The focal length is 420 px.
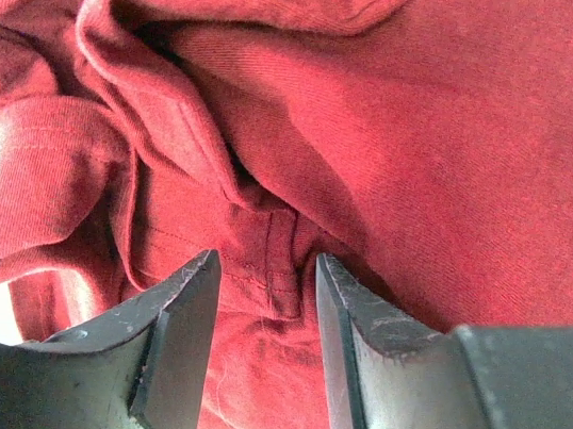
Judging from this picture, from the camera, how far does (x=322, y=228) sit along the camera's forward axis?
0.142 m

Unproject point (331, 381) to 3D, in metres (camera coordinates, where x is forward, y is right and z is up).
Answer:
(0.111, 0.012, -0.045)

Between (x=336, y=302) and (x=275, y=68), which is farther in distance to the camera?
(x=275, y=68)

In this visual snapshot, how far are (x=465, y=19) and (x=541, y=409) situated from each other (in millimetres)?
103

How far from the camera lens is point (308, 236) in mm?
145

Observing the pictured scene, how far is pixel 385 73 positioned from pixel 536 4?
38 millimetres

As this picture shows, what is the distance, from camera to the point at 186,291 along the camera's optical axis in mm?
108

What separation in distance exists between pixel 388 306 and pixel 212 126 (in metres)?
0.075

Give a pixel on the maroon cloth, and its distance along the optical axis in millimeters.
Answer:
(460, 147), 114 millimeters

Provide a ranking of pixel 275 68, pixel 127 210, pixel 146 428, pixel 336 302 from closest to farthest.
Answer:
pixel 146 428
pixel 336 302
pixel 275 68
pixel 127 210

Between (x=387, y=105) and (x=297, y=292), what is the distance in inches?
2.74

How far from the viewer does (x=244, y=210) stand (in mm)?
150

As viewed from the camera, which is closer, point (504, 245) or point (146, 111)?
point (504, 245)

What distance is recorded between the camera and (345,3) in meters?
0.112

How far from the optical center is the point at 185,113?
0.127 meters

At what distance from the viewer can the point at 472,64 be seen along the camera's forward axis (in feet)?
0.358

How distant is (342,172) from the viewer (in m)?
0.130

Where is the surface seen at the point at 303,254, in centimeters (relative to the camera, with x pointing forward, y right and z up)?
(14.6, 0.6, -1.4)
